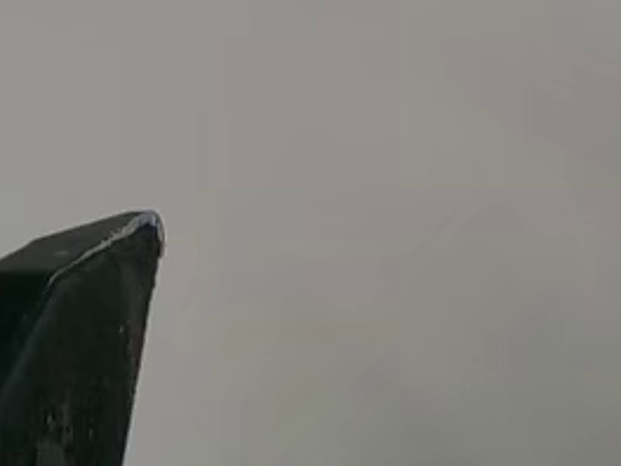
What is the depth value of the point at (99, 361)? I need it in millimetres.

83 millimeters

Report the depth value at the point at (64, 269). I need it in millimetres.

76 millimeters

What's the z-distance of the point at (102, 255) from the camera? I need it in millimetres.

83 millimeters

